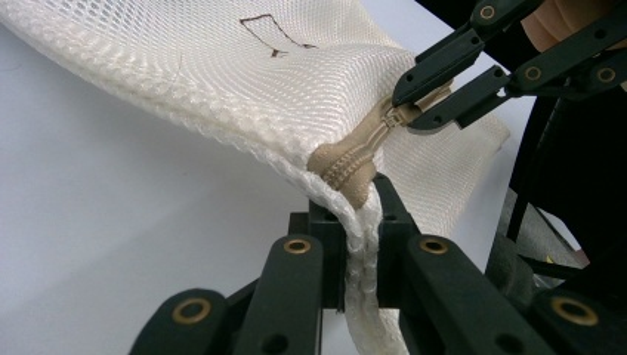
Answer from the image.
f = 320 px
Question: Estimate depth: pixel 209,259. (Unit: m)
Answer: 0.119 m.

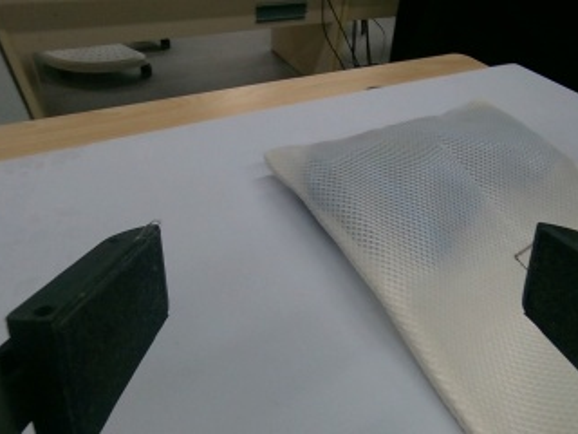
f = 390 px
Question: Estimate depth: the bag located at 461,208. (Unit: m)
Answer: 0.301 m.

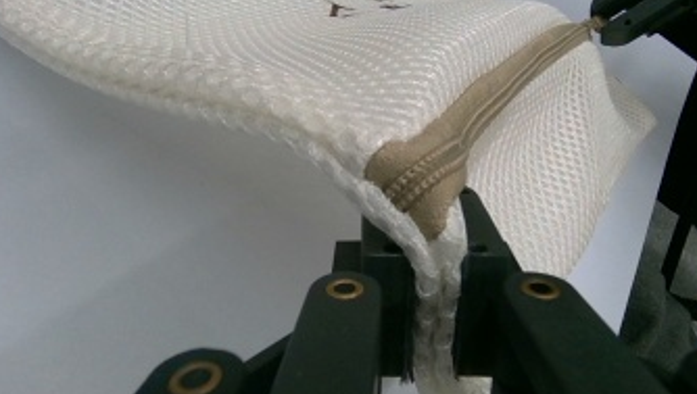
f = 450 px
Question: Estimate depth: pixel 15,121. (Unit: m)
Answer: 0.135 m.

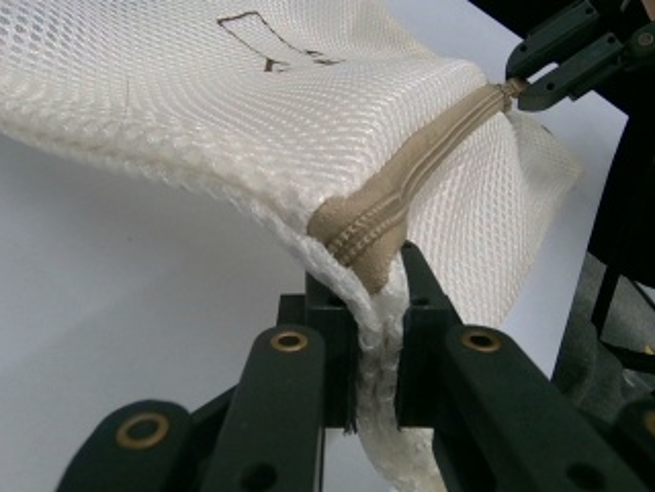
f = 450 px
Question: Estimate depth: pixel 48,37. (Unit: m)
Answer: 0.154 m.

